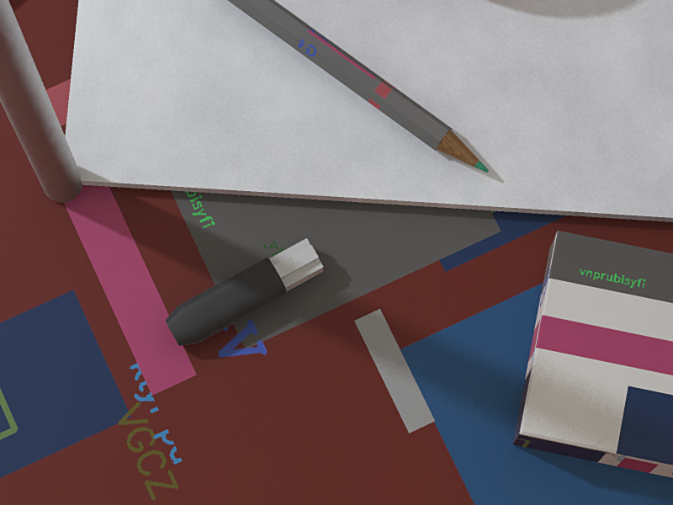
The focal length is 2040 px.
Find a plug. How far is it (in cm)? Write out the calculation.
Position in the image: (243, 294)
Edges: (171, 333), (316, 254)
Apparent size = sqrt((316 - 171)**2 + (333 - 254)**2) = 165 px
Actual size ~ 5.6 cm
Depth = focal length * actual size / apparent size = 2040 * 5.6 / 165 = 69.2 cm
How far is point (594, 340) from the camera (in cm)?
67.2
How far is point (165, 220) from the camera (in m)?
0.708
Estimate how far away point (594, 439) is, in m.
0.664
